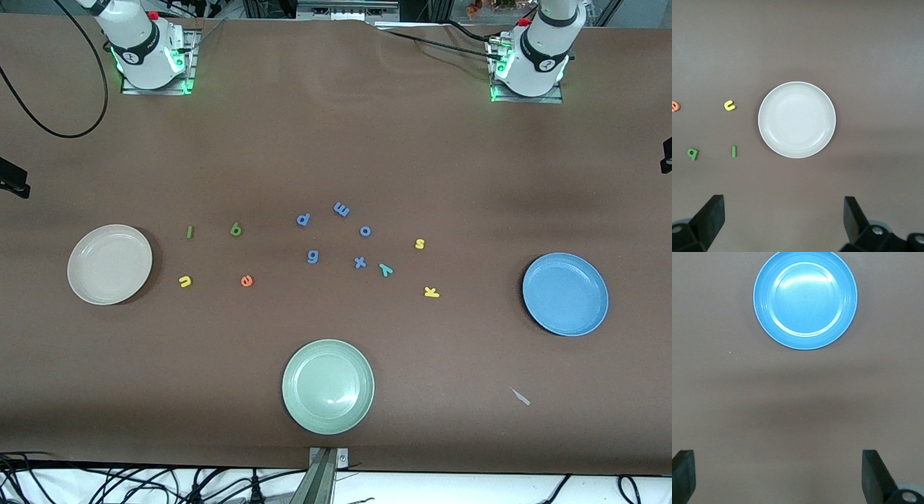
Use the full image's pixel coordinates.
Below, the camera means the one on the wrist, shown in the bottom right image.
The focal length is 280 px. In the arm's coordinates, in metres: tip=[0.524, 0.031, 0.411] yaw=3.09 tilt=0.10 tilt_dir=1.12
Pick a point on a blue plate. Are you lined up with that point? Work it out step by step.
Blue plate: at (805, 297)
Going straight down, the gripper lands at: (800, 343)
Gap right in the picture: about 0.011 m
Gap up in the picture: about 0.088 m
Picture right, in the arm's axes = (cos(yaw), sin(yaw)) = (cos(3.09), sin(3.09)) = (-0.999, 0.052)
Picture up, in the arm's axes = (-sin(yaw), cos(yaw)) = (-0.052, -0.999)
Move = gap right * picture right + gap up * picture up = 0.011 * (-0.999, 0.052) + 0.088 * (-0.052, -0.999) = (-0.016, -0.087) m
Target = tip + move = (0.524, 0.031) + (-0.016, -0.087) = (0.508, -0.056) m
Length of the move = sqrt((-0.016)^2 + (-0.087)^2) = 0.088 m
Lined up (within 0.02 m)? 0.088 >= 0.02, so no
